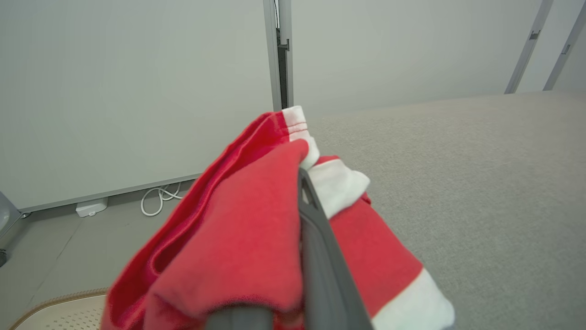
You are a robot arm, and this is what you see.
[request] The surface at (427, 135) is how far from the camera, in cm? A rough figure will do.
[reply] It's about 40 cm away.
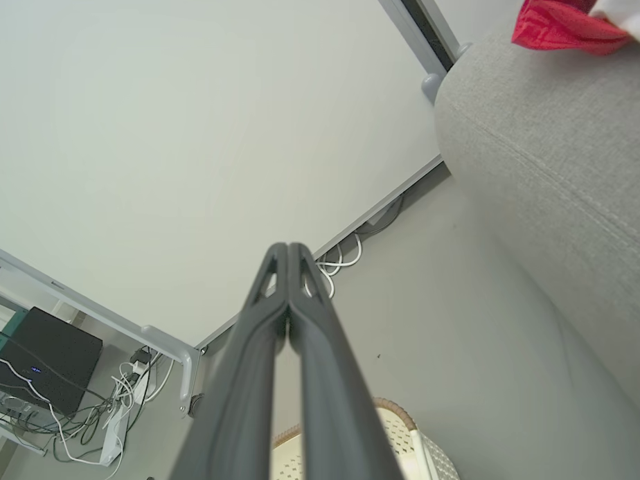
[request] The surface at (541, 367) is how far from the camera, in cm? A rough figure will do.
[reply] It's about 48 cm away.
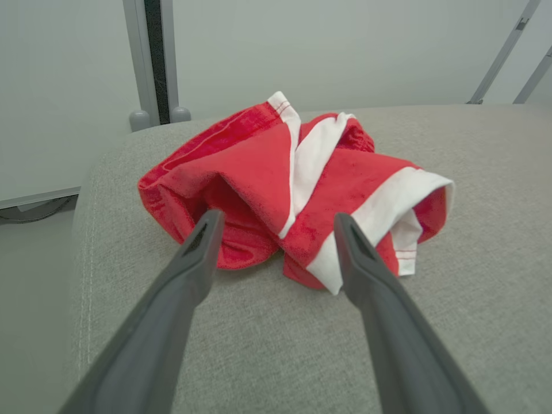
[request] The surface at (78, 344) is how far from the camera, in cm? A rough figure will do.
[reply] It's about 17 cm away.
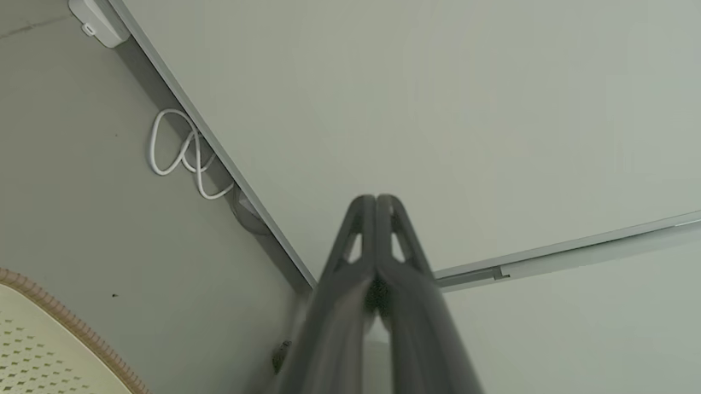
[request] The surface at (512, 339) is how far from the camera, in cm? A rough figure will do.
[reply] It's about 102 cm away.
